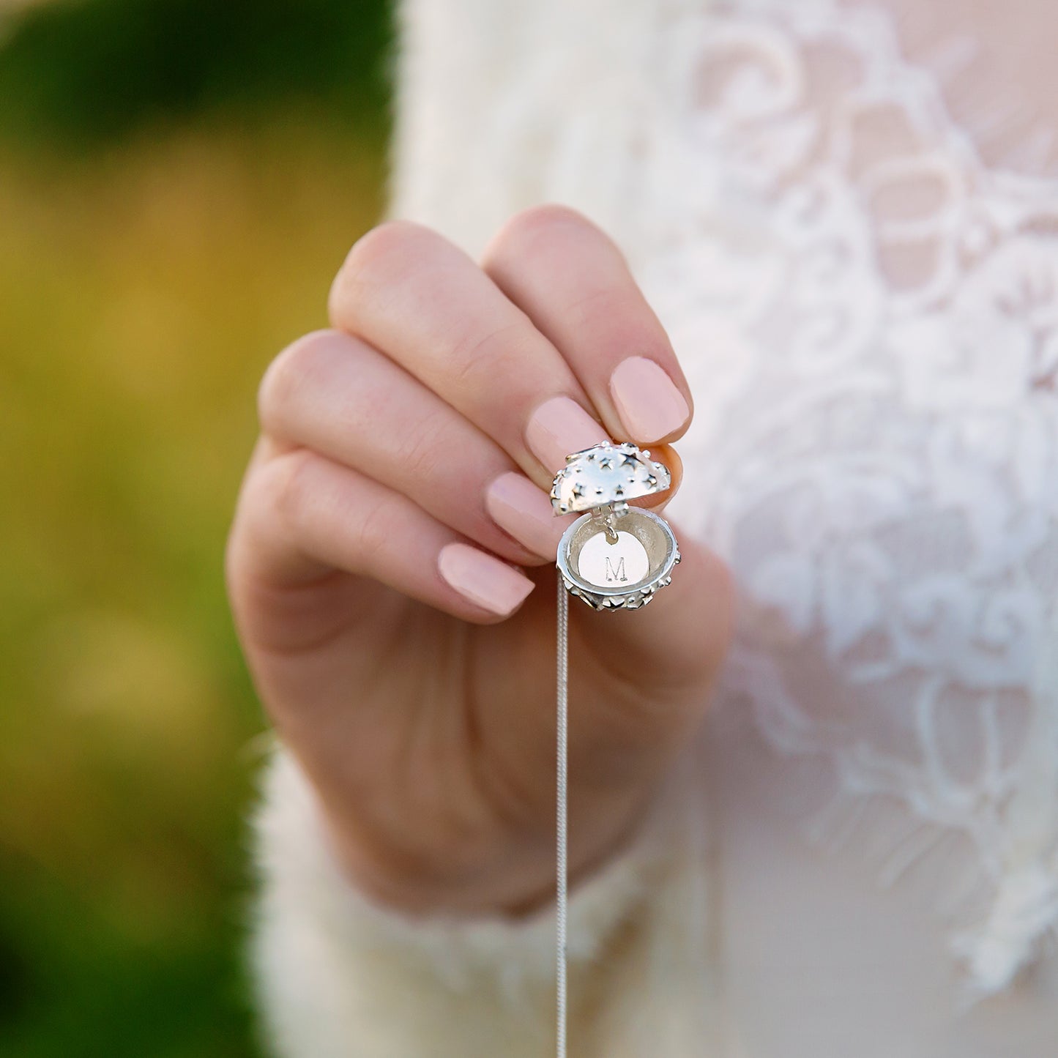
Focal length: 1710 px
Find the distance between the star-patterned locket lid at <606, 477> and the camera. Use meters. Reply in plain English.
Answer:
0.240 m.
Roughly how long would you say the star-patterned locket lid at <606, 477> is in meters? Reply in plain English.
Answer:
Probably 0.017 m.
